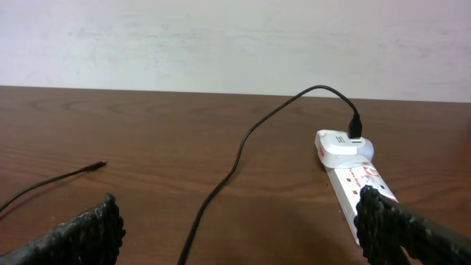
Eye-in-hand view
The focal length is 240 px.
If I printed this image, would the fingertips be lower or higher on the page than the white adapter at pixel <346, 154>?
lower
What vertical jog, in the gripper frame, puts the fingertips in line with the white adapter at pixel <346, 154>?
down by 4 inches
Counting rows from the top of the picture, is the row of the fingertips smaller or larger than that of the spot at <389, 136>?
larger
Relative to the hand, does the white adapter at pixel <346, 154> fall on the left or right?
right
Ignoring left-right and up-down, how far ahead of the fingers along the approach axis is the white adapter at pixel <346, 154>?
around 8 inches
